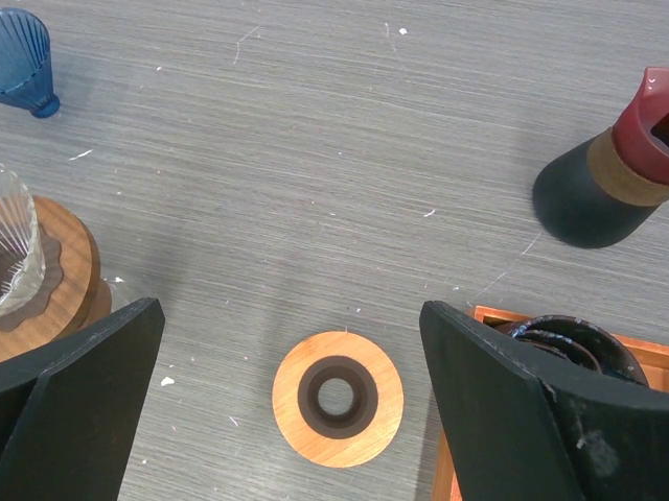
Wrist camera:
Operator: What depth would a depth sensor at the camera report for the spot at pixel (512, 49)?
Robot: I'd say 48.5 cm.
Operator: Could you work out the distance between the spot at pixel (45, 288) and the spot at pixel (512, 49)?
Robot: Approximately 48.2 cm.
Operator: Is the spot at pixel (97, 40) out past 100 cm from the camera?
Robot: No
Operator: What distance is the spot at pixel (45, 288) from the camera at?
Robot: The spot at pixel (45, 288) sits about 23.8 cm away.
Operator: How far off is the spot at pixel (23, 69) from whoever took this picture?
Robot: Looks like 39.7 cm.
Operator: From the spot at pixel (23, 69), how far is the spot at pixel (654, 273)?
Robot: They're about 59.7 cm apart.
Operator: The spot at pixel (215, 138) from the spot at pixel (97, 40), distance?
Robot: Around 18.8 cm, point to point.
